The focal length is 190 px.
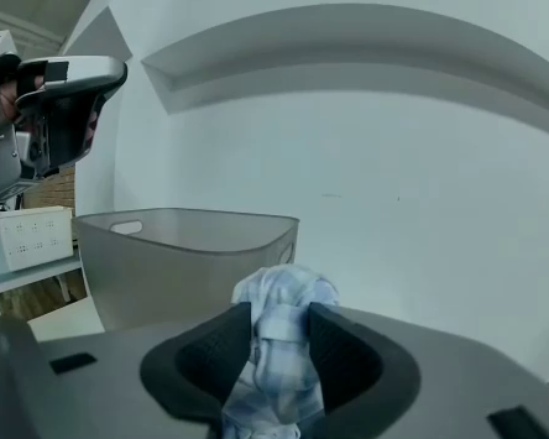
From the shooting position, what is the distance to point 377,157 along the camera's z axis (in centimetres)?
41.7

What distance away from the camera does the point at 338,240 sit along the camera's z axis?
47.1cm

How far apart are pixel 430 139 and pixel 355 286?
43.9 cm

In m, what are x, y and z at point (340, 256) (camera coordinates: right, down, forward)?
(0.175, 0.099, 0.474)

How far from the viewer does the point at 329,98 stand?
0.430 meters

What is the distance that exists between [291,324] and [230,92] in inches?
24.73

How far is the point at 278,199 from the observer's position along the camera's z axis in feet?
1.655

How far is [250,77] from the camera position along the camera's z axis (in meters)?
0.481

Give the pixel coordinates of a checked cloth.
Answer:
[275,379]

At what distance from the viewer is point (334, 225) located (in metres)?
0.470

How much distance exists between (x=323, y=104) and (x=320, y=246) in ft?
1.248

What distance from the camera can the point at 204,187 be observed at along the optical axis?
56.9 centimetres

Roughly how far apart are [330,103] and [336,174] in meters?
0.194

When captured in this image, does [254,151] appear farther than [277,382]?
Yes

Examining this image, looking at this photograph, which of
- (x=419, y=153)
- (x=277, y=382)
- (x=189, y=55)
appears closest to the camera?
(x=277, y=382)

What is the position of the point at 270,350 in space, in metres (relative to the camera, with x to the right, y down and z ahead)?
(-0.003, 0.074, 0.094)

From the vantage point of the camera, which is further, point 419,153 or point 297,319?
point 419,153

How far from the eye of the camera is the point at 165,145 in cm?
59.4
